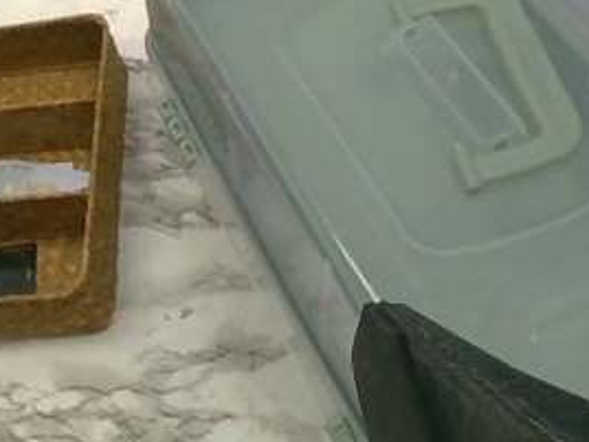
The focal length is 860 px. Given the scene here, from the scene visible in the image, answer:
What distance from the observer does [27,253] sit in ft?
2.096

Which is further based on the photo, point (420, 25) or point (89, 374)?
point (89, 374)

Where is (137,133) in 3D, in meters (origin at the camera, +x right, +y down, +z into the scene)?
(-0.129, -0.072, 0.694)

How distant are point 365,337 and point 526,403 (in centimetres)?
5.6

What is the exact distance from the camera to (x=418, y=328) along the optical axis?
5.28 inches

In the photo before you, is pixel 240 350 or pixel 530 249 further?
pixel 240 350

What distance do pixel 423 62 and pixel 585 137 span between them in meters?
0.083

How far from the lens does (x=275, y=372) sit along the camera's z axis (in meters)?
0.584

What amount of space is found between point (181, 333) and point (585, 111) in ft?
1.019

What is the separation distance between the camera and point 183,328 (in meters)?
0.604

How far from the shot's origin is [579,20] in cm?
43.6

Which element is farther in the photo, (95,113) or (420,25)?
(95,113)

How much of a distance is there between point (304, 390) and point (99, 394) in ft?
0.457

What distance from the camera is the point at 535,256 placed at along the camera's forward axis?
14.98 inches

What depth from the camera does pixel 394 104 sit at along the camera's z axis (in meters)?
0.427

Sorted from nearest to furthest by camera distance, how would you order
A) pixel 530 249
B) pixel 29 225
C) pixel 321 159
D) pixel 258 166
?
pixel 530 249 < pixel 321 159 < pixel 258 166 < pixel 29 225

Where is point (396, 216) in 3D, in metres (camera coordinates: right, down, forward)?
(0.044, -0.002, 0.393)

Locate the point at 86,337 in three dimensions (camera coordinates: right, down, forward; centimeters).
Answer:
(-14.9, 8.4, 60.5)

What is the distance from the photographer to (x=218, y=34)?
18.06 inches

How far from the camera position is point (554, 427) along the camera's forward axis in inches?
3.71

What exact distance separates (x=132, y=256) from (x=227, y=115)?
21.3 centimetres

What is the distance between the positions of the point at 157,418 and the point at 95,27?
32.0 cm

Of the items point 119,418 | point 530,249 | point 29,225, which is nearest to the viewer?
point 530,249
